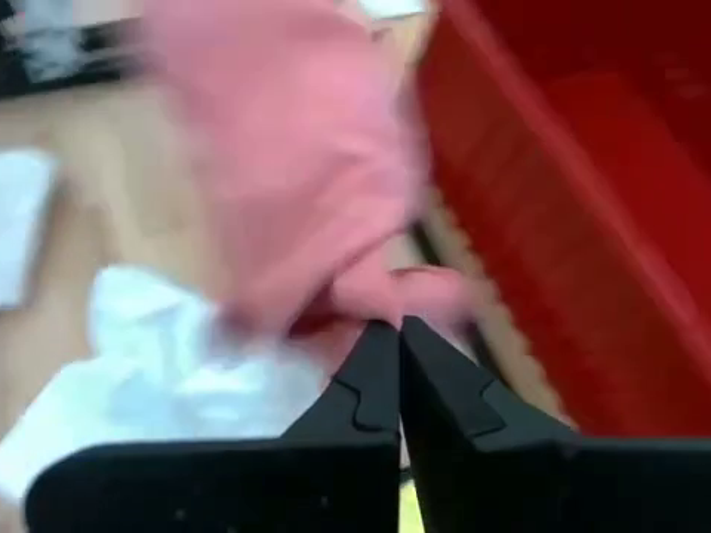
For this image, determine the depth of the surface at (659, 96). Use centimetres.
Estimated at 64.0 cm.
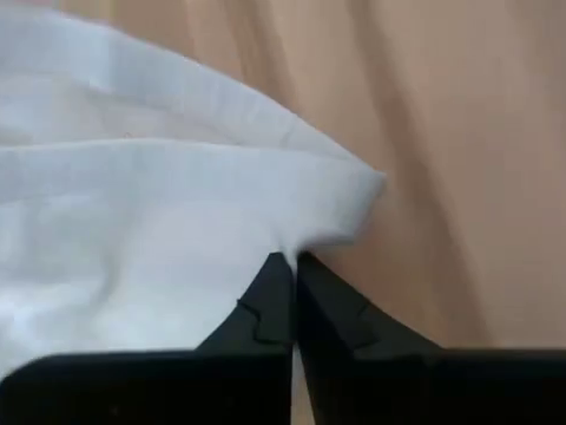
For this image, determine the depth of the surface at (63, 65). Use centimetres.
Estimated at 17.6 cm.
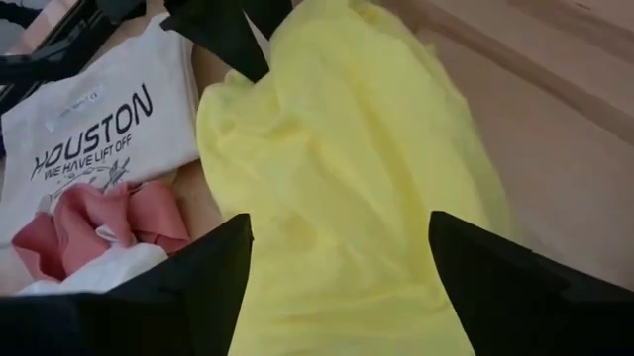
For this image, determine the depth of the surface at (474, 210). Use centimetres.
Estimated at 16.6 cm.
